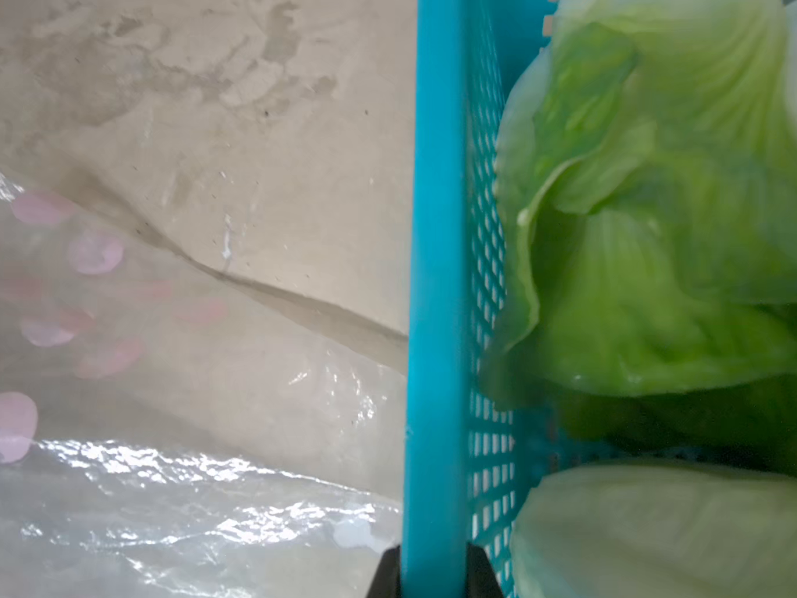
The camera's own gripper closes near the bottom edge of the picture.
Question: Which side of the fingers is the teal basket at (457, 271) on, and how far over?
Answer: Something like 0.6 centimetres to the right.

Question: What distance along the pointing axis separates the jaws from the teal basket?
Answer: 2.7 centimetres or so.

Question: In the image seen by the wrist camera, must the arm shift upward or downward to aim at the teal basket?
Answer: Nudge it up.

